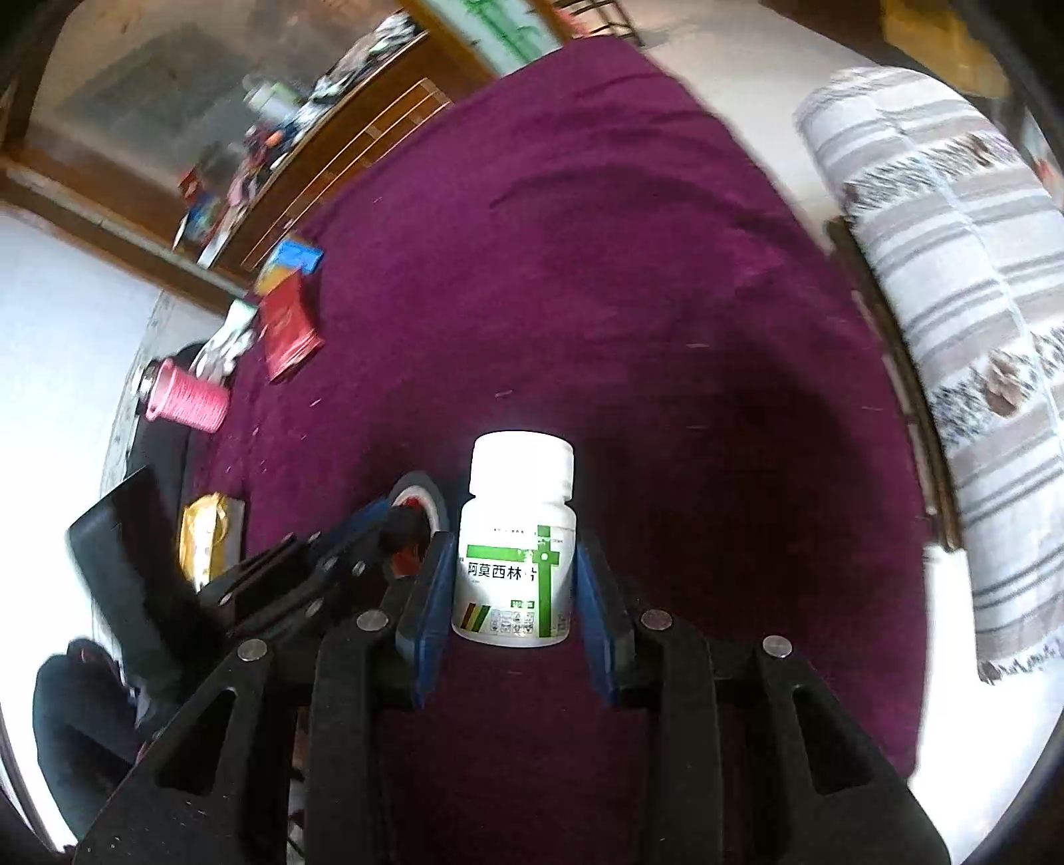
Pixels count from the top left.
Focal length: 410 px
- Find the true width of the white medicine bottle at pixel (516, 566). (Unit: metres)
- Around 0.033 meters across.
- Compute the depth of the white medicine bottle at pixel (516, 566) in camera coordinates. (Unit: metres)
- It's roughly 0.102 meters from the lens.
